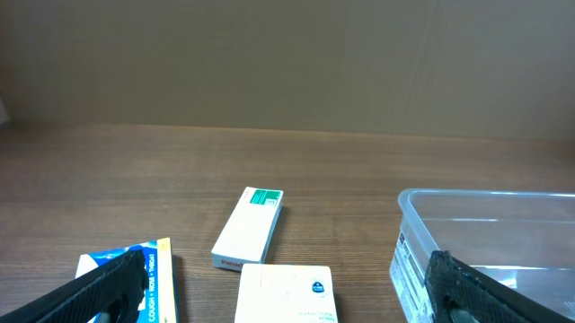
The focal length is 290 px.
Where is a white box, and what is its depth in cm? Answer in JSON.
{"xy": [243, 243], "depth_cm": 30.0}
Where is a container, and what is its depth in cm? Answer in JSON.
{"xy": [504, 230], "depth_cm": 29.7}
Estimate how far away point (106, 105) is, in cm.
58.8
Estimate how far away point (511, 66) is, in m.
0.56
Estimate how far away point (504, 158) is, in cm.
57.1
